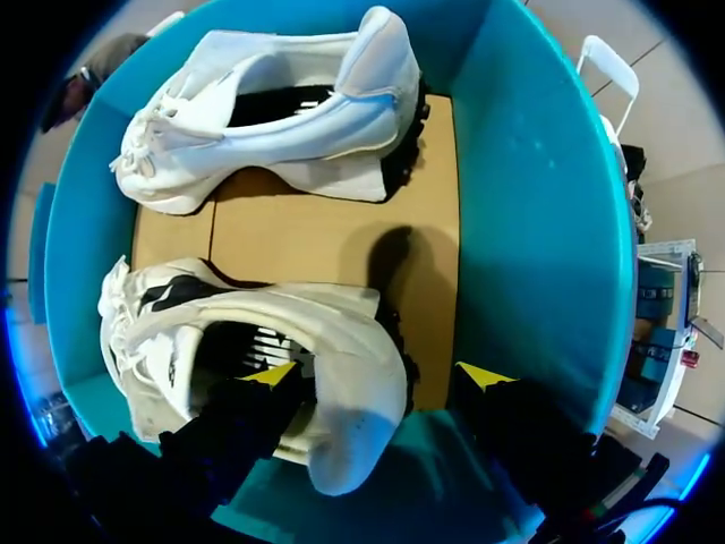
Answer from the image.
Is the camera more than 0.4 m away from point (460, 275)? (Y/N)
N
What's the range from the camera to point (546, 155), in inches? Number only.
2.8
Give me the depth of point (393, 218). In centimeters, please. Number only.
17.3
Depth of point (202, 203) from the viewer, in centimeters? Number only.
16.8
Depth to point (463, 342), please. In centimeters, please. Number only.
16.0
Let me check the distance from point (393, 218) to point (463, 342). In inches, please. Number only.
4.1
